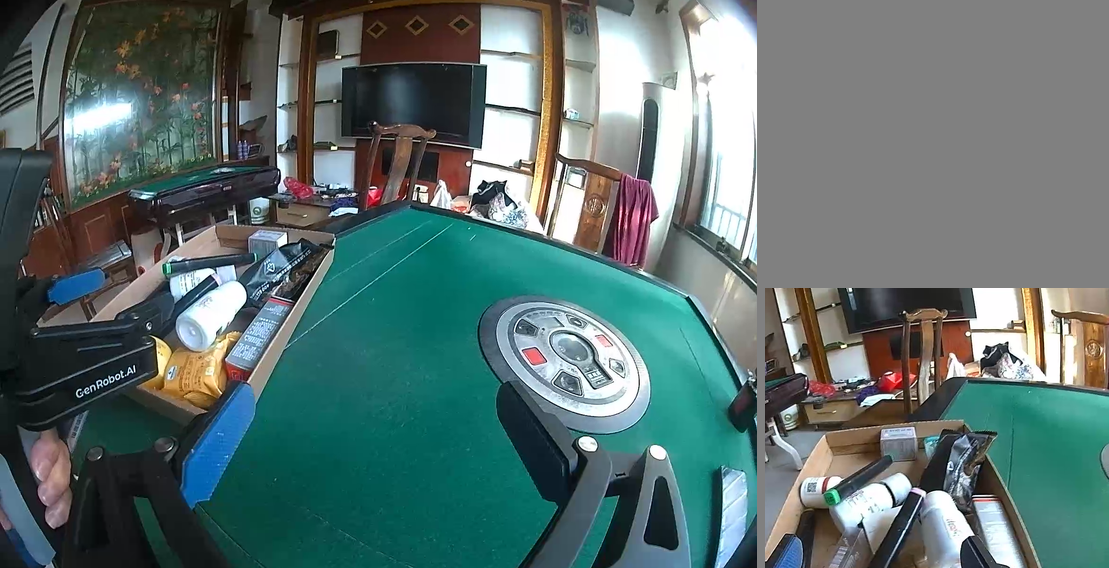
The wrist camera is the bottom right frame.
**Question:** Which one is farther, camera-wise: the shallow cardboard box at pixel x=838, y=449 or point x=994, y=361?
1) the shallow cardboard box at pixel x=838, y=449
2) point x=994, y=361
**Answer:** 2)

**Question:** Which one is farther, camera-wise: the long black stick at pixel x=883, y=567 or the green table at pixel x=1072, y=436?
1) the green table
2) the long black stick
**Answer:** 1)

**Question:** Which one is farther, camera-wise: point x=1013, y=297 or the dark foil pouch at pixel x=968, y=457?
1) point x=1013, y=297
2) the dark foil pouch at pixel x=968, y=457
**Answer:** 1)

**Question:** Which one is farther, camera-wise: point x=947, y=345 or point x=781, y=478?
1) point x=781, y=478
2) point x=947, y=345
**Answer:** 2)

